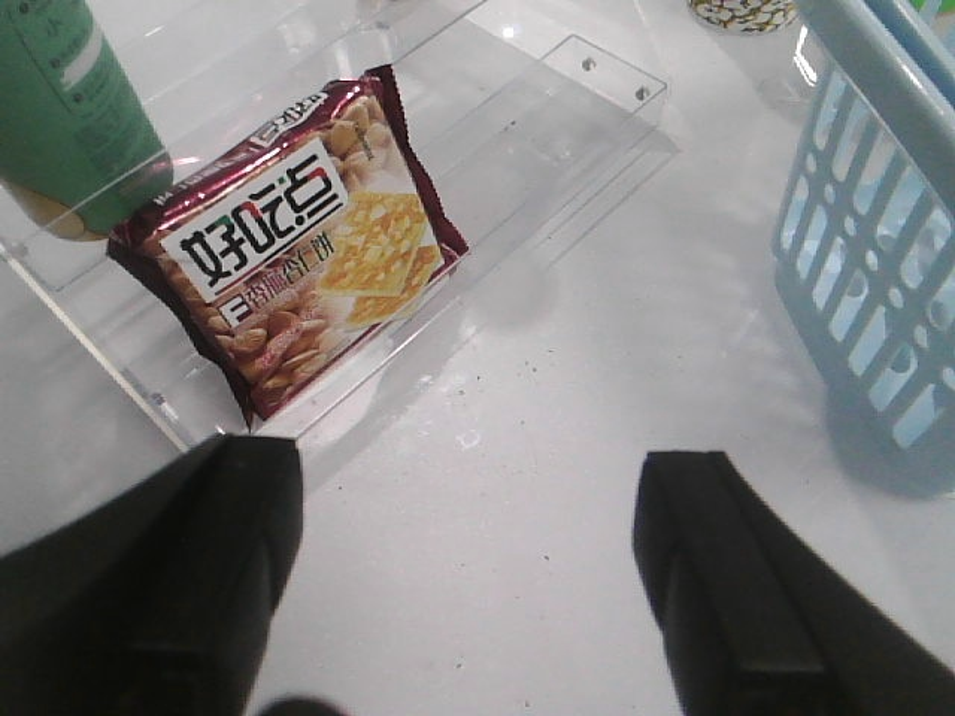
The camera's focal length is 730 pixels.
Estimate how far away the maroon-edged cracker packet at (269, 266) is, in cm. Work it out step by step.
True size ~ 13.5 cm
Edge pixels: (185, 326), (418, 161)
Size in pixels = sqrt((418 - 185)**2 + (326 - 161)**2) = 286 px
Distance from the camera = focal length * true size / size in pixels = 730 * 13.5 / 286 = 34.5 cm
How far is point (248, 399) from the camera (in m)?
0.346
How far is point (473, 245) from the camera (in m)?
0.438
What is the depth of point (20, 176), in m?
0.288
